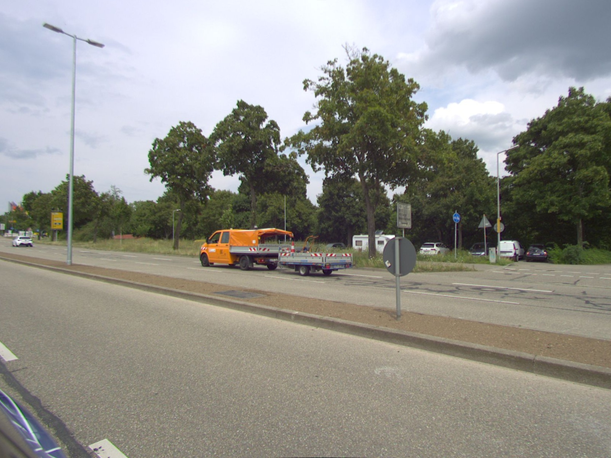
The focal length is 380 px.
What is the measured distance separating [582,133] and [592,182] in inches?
181

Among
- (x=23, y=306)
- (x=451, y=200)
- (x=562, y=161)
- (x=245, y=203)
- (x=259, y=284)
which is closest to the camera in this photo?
(x=23, y=306)

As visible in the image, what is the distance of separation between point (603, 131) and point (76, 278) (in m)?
35.1

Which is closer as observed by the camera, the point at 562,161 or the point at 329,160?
the point at 329,160

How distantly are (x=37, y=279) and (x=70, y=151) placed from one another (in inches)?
245

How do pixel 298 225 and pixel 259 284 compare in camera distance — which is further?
pixel 298 225

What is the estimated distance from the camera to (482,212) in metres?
36.0

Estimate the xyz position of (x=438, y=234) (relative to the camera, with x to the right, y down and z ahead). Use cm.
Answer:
(1581, 67, 4465)

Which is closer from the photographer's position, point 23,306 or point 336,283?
point 23,306

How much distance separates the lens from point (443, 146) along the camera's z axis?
19.4m

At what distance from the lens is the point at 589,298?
9.75 meters

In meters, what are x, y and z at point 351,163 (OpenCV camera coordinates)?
(2.75, -3.83, 22.69)

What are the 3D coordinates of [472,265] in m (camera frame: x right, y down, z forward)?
(9.84, 2.08, 21.98)

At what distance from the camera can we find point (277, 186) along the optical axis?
30101 mm

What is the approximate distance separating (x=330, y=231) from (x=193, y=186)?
23.2 metres

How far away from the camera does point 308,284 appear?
1238 cm

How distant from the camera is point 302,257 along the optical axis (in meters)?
15.1

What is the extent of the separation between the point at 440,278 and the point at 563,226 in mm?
25569

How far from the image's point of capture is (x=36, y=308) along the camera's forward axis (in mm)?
8225

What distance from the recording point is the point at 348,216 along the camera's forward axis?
4443cm

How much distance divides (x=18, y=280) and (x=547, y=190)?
114ft

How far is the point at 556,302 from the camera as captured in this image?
28.9ft

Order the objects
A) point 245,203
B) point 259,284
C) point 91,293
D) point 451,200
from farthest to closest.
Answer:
point 245,203 > point 451,200 > point 259,284 > point 91,293
